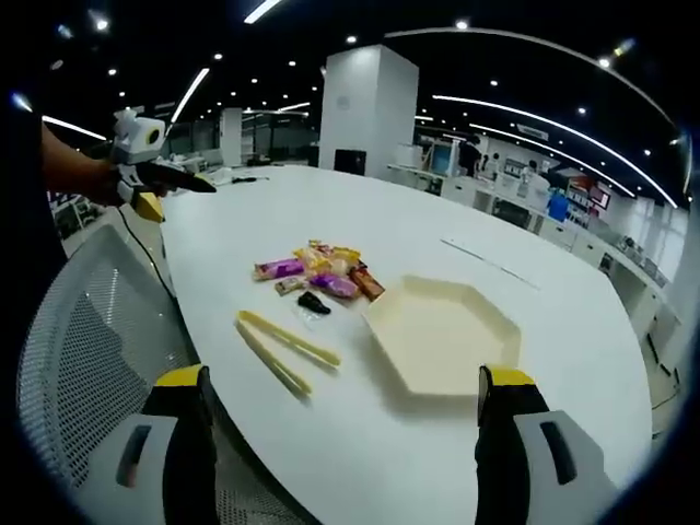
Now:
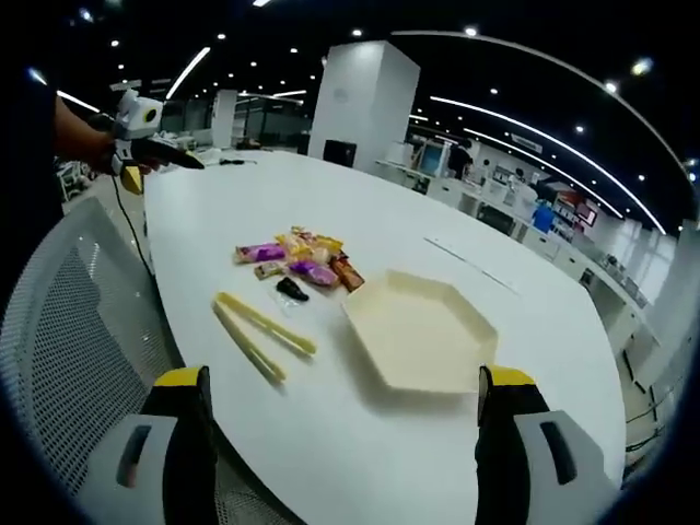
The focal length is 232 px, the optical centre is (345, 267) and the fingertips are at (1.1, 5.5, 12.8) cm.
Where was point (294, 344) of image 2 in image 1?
[318, 357]
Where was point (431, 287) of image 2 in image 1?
[450, 289]
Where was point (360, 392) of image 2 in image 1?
[385, 400]
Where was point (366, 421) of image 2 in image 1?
[390, 428]
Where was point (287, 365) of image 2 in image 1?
[311, 379]
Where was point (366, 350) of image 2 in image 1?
[389, 358]
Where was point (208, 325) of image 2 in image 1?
[232, 343]
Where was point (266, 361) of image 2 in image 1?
[291, 375]
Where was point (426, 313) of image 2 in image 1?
[445, 316]
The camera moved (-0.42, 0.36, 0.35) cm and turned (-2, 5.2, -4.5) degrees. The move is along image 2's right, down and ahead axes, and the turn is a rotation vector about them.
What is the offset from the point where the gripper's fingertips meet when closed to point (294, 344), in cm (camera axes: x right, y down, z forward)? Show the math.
In image 1: (318, 357)
Lens distortion: small
With the camera's turn undone = (318, 357) rotated by (2, -5.2, 4.5) degrees = (290, 346)
Shift in x = 290 - 294 = -4 px, too small to triangulate
Depth ≈ 23.6 cm
Right of the camera ≈ -5.5 cm
Down from the camera ≈ 8.3 cm
From the fingertips = (right, down, depth) - fingertips = (-5.5, 8.3, 23.6) - (1.1, 5.5, 12.8) = (-6.6, 2.8, 10.8) cm
Between the fingers? no
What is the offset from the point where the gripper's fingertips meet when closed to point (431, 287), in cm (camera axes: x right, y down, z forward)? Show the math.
In image 1: (450, 289)
Lens distortion: small
With the camera's turn undone = (450, 289) rotated by (2, -5.2, 4.5) degrees = (424, 287)
Shift in x = 424 - 431 = -7 px, too small to triangulate
Depth ≈ 34.8 cm
Right of the camera ≈ 13.6 cm
Down from the camera ≈ 3.1 cm
From the fingertips = (right, down, depth) - fingertips = (13.6, 3.1, 34.8) - (1.1, 5.5, 12.8) = (12.5, -2.4, 22.0) cm
Between the fingers? no
